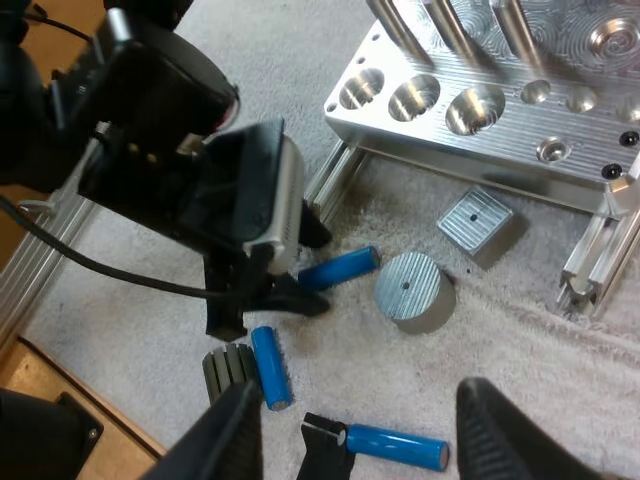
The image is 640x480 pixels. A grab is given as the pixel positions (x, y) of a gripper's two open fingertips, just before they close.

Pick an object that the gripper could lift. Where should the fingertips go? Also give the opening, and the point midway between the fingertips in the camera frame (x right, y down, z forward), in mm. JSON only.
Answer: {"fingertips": [[436, 216], [510, 280]], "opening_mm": 79, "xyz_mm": [100, -3, 423]}

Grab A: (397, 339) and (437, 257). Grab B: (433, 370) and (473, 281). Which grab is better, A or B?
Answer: A

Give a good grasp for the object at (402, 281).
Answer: [[384, 333], [454, 260]]

